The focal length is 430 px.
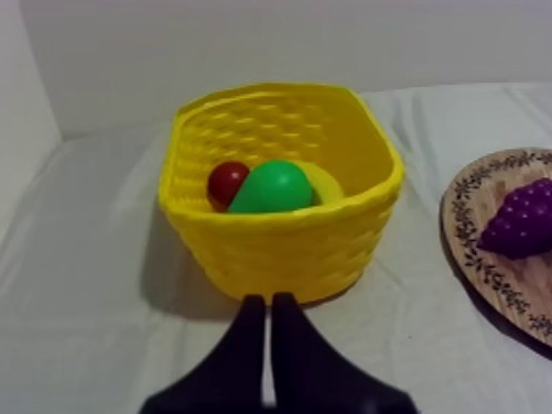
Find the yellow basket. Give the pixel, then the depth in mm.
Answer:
(217, 248), 303 mm

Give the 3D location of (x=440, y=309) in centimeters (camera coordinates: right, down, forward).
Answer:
(13.3, 8.2, 31.9)

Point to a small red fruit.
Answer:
(227, 182)

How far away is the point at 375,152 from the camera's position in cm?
36.7

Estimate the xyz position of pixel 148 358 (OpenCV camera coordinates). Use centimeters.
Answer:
(-10.2, 12.3, 31.8)

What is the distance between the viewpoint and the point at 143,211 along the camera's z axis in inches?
19.24

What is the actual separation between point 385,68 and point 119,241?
491 mm

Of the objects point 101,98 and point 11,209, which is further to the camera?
point 101,98

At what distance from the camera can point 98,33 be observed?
60.8cm

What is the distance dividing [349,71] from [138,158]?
1.187ft

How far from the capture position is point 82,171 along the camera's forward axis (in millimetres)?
602

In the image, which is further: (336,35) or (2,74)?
(336,35)

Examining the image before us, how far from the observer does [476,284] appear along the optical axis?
323 millimetres

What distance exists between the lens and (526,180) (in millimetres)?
416

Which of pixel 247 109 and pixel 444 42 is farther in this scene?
pixel 444 42

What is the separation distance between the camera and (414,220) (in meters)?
0.41

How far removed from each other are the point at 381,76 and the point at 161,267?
0.48 m

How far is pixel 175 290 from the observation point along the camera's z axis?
0.38 metres

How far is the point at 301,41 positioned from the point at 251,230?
0.45m

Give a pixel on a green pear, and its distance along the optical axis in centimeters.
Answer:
[273,187], 36.7 centimeters
